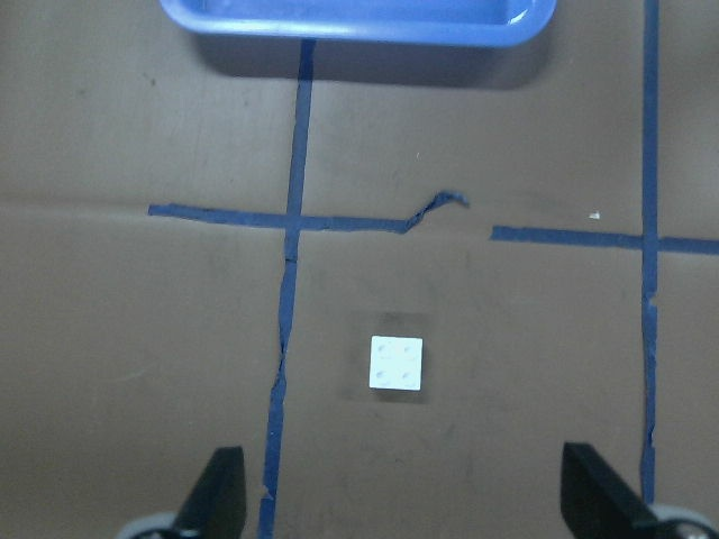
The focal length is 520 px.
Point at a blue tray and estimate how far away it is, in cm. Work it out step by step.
Position in the image: (465, 23)
Endpoints: (178, 23), (546, 23)
Apparent size = 546 - 178 = 368 px
True size ≈ 24.1 cm
Depth = focal length · true size / apparent size = 520 · 24.1 / 368 = 34.1 cm
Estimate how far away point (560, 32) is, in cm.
36.6
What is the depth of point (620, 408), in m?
0.336
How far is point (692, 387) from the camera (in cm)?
33.5
